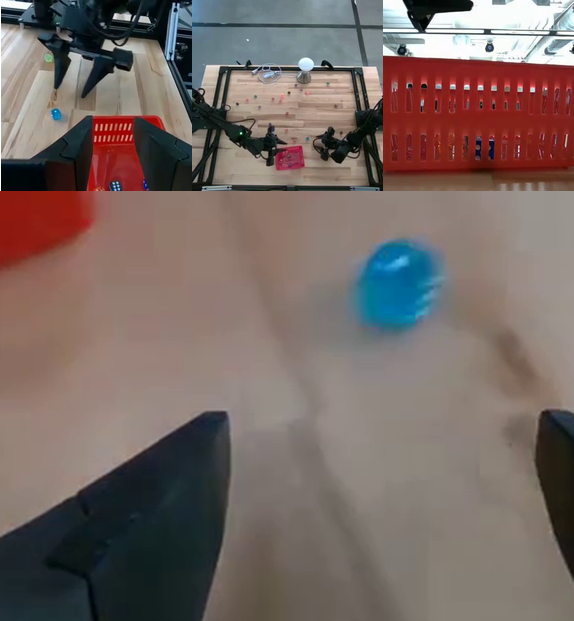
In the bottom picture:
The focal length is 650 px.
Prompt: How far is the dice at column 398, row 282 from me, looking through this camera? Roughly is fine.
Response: Approx. 0.14 meters

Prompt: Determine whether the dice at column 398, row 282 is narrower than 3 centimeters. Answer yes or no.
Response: Yes

